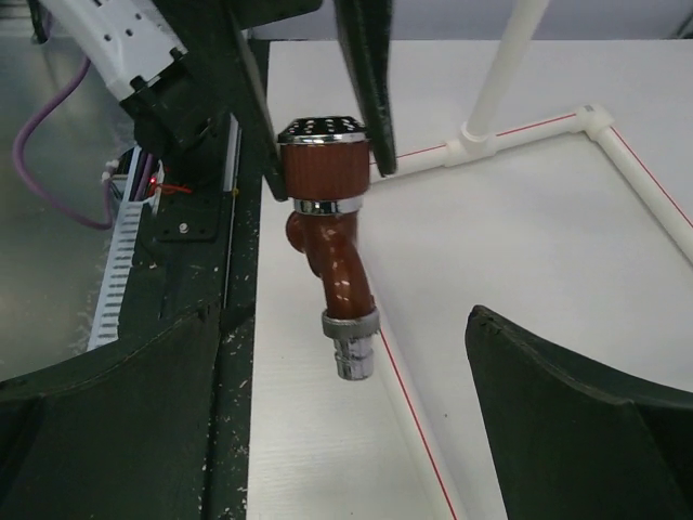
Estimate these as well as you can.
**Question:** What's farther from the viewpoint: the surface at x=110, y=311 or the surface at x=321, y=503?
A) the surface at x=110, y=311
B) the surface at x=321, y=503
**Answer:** A

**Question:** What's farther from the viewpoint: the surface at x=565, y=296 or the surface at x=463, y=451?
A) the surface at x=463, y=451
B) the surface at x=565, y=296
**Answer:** B

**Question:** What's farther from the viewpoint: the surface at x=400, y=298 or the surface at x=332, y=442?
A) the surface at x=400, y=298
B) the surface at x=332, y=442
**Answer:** A

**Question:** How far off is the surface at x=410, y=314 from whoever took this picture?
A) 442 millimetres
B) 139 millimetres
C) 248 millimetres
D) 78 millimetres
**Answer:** A

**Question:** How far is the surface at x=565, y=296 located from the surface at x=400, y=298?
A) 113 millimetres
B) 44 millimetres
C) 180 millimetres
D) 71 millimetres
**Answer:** C

